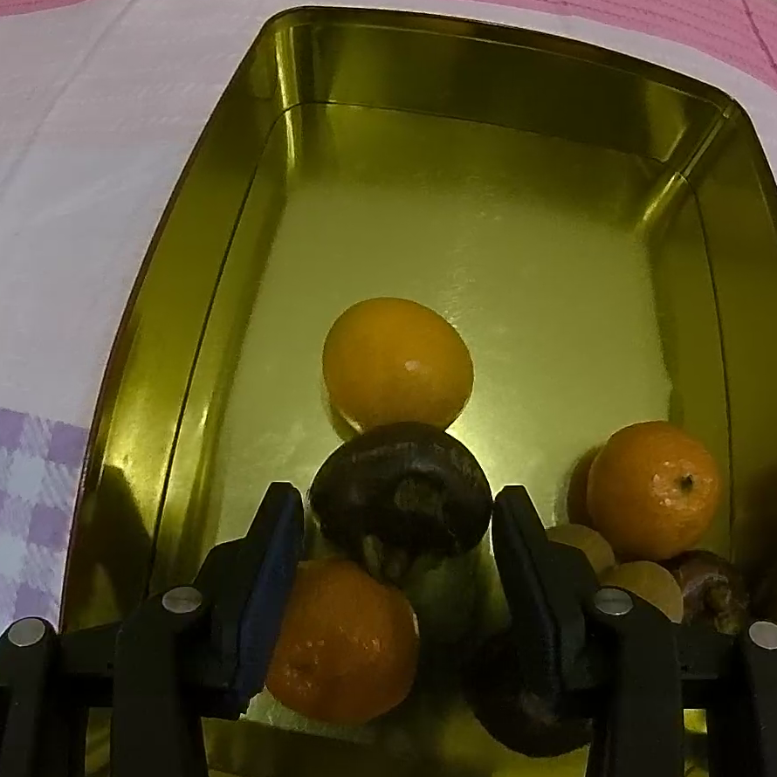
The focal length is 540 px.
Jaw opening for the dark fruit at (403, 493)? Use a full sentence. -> The dark fruit at (403, 493) has a width of 1.4 in.
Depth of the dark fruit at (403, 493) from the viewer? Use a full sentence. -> Looking through the camera, the dark fruit at (403, 493) is about 4.0 in away.
